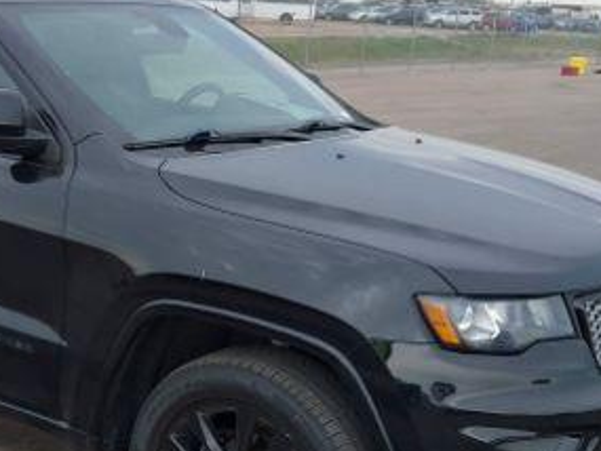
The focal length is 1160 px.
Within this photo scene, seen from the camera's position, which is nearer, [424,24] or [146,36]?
[146,36]

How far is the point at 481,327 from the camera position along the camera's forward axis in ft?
9.47

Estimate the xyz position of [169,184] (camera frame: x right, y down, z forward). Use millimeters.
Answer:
(-367, -116, 3251)

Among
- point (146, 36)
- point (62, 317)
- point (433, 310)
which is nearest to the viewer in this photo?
point (433, 310)

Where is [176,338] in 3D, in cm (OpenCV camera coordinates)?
(-36, 33, 338)

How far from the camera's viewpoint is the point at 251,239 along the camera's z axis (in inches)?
120

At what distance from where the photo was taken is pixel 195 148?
3540mm

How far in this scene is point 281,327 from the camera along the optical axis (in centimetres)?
300

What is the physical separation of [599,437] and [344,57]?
2744 centimetres

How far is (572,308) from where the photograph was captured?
3.02 meters

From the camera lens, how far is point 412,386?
2857 mm

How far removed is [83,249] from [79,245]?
0.8 inches

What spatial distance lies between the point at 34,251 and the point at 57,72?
1.87ft

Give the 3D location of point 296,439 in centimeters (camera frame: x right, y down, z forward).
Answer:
(-1, 55, 299)

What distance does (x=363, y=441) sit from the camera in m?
2.97

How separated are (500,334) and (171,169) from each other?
3.41ft

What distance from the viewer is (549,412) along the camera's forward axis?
9.43 ft

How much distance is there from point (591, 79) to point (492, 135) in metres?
17.0

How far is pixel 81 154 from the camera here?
3384 mm

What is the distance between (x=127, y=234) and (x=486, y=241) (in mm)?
976

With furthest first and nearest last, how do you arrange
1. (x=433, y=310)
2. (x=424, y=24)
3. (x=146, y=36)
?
1. (x=424, y=24)
2. (x=146, y=36)
3. (x=433, y=310)

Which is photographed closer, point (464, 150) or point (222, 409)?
point (222, 409)

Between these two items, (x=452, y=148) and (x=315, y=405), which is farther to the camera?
(x=452, y=148)
